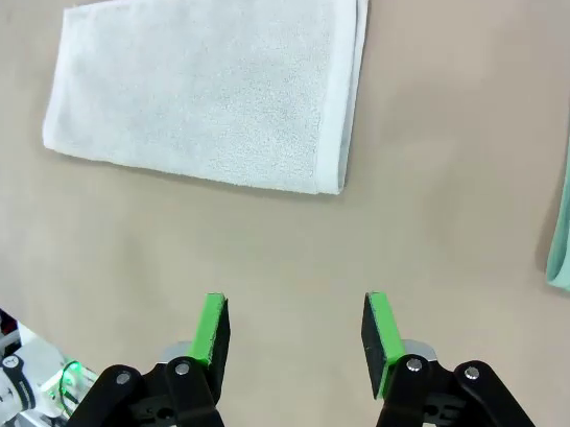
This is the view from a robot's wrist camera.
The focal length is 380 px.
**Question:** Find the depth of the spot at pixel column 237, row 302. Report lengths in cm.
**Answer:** 35.8 cm.

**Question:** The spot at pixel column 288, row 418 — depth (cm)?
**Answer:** 36.8 cm.

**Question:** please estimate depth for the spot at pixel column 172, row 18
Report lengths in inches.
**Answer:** 12.8 in.

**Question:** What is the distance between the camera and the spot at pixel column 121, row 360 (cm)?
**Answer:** 43.4 cm.

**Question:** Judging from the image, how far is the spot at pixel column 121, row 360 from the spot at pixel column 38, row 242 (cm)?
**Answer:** 20.1 cm.

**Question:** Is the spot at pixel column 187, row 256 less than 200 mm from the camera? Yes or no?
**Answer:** No.

